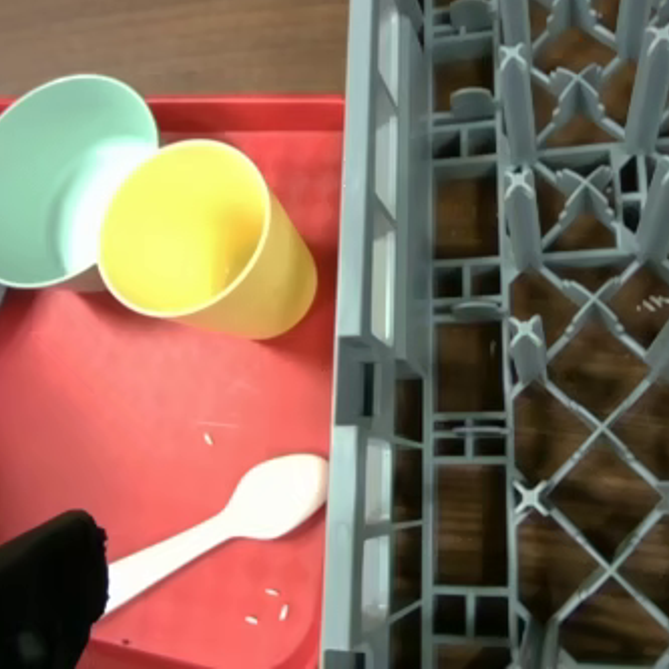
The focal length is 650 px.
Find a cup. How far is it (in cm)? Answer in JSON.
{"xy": [205, 256], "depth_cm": 31.6}
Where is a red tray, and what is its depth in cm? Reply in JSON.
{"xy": [59, 426], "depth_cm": 34.7}
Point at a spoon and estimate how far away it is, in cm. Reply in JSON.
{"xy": [282, 491], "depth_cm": 30.2}
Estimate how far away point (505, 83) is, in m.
0.253
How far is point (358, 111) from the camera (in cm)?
24.0
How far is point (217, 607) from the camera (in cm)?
30.1
